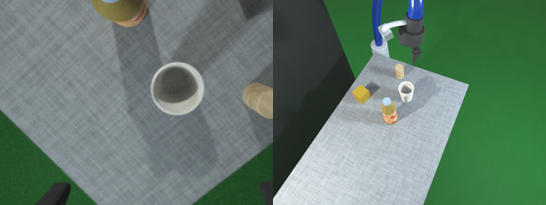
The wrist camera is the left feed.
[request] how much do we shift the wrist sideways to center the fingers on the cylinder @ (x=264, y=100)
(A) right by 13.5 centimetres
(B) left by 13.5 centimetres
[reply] A
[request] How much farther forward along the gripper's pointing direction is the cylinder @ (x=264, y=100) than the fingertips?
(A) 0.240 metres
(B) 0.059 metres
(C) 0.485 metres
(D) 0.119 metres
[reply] A
